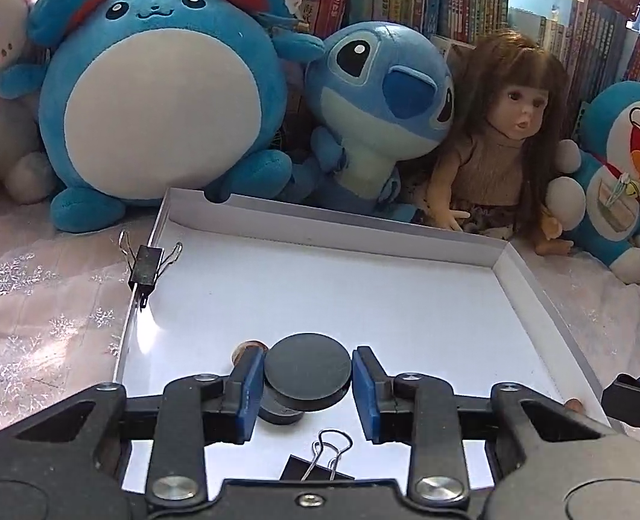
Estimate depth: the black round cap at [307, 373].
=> 15.3 centimeters.
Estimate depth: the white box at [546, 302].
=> 33.0 centimeters.
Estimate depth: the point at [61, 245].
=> 28.7 centimeters.
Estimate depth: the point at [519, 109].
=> 38.4 centimeters.
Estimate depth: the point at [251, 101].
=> 31.5 centimeters.
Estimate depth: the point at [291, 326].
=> 28.3 centimeters.
